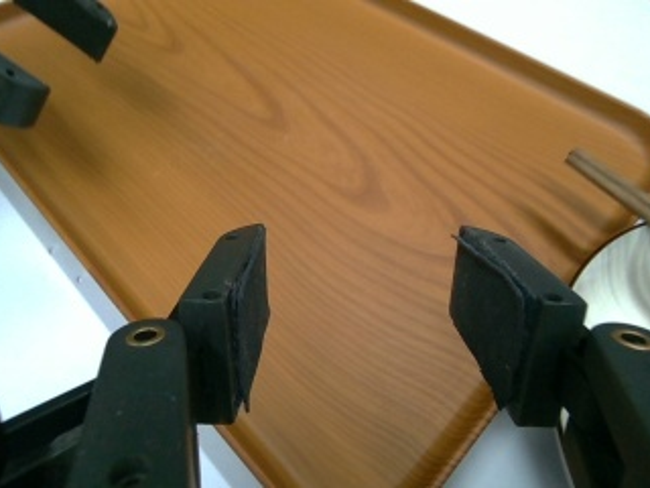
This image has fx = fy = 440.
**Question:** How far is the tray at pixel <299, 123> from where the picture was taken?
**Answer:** 0.247 meters

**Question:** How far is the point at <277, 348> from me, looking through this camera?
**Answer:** 0.173 meters

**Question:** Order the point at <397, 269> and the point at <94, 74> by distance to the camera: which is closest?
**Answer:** The point at <397, 269>

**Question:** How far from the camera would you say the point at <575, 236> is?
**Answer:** 0.206 meters

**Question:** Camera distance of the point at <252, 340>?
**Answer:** 0.085 meters

